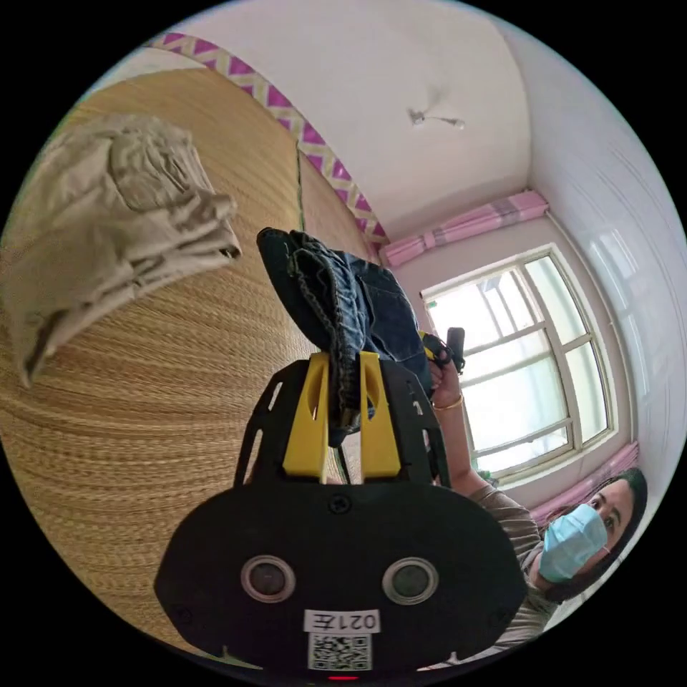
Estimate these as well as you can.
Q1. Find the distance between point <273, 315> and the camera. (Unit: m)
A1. 0.439 m

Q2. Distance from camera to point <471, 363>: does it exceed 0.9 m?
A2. Yes

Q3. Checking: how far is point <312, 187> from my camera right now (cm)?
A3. 108.4 cm

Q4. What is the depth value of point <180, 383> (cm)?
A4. 22.3 cm

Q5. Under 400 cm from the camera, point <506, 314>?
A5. Yes

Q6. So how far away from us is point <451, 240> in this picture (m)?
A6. 2.163 m

